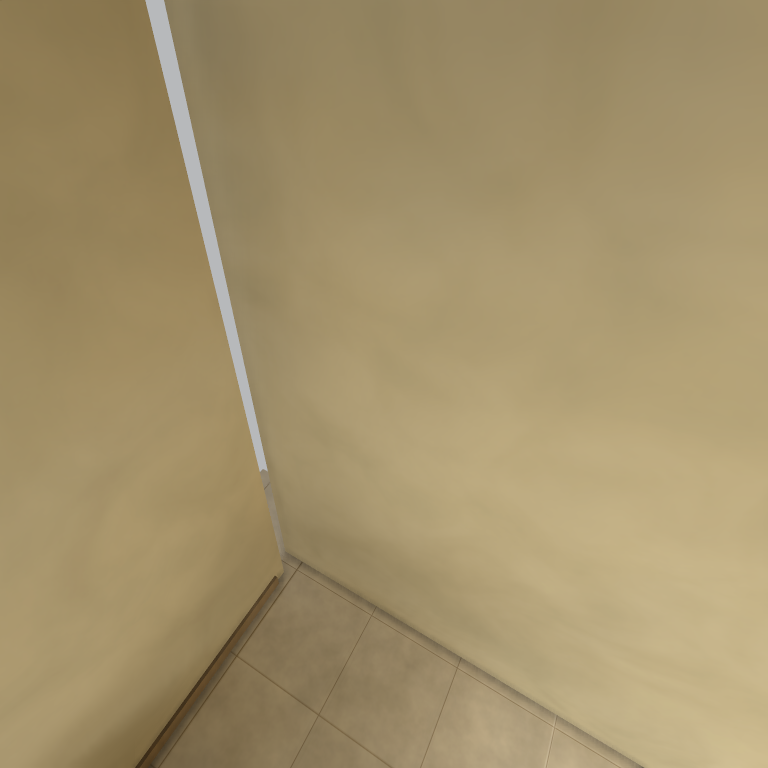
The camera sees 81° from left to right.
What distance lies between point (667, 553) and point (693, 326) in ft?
1.992

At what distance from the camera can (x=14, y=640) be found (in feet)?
3.183

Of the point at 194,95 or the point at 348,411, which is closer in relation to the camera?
the point at 194,95

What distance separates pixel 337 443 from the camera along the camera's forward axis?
4.748 feet

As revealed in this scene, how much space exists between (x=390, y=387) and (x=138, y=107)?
76.3 cm

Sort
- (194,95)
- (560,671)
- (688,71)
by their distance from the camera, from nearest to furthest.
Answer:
1. (688,71)
2. (194,95)
3. (560,671)

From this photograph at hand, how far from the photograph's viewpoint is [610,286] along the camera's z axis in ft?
2.395

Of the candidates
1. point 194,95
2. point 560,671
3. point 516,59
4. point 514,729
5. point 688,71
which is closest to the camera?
point 688,71

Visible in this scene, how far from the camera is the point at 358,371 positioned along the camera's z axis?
1.174m

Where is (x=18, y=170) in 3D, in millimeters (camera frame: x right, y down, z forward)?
(-542, -317, 660)

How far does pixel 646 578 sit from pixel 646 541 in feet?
0.495

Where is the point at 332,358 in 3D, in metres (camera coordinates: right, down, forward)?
(-0.138, -0.069, 1.194)

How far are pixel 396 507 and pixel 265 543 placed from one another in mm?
773

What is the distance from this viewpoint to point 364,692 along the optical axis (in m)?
1.949

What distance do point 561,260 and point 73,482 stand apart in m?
1.069

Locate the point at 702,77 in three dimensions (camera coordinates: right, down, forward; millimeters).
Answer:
(381, -367, 532)

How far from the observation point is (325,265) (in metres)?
1.005

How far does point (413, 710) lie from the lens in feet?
6.277

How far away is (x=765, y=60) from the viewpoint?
1.638 ft

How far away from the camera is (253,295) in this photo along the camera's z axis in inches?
47.04

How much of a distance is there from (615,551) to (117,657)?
144.2 centimetres

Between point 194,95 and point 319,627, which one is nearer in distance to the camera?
point 194,95

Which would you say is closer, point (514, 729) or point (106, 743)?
point (106, 743)
